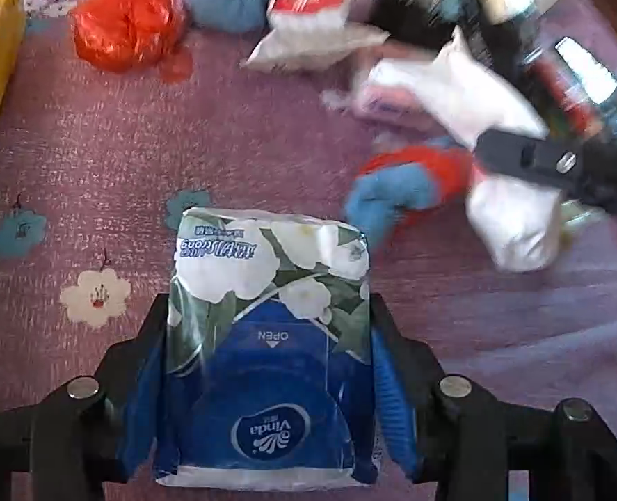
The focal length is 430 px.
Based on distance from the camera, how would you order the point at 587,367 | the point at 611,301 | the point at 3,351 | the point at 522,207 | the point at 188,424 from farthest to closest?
the point at 611,301, the point at 587,367, the point at 522,207, the point at 3,351, the point at 188,424

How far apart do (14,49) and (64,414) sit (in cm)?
19.9

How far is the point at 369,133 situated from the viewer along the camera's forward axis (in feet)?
0.736

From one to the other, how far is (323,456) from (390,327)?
0.123ft

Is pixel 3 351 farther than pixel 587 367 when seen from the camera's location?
No

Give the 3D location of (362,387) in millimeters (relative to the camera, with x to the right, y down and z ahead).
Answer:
(14, 36, 107)

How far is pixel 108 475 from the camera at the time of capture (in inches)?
2.59

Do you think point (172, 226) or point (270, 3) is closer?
point (172, 226)

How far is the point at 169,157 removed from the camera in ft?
0.591

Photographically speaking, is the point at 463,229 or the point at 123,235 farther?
the point at 463,229

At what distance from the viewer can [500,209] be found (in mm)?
156

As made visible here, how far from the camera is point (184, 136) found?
188 mm

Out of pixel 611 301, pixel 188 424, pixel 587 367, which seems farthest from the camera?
pixel 611 301

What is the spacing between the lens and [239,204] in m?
0.180

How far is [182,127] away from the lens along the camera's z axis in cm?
19.0

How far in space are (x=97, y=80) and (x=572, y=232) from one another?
299 mm

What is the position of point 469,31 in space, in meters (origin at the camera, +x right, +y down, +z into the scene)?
(0.099, -0.126, 0.218)

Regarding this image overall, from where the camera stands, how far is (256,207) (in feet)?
0.597

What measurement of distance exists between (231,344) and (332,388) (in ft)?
0.090

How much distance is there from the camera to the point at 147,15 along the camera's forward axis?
0.177 meters

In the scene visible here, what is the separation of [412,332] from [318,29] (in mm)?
149

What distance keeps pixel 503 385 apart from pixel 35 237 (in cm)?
21.1

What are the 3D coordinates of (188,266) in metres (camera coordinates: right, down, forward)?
(-0.030, 0.004, 0.106)
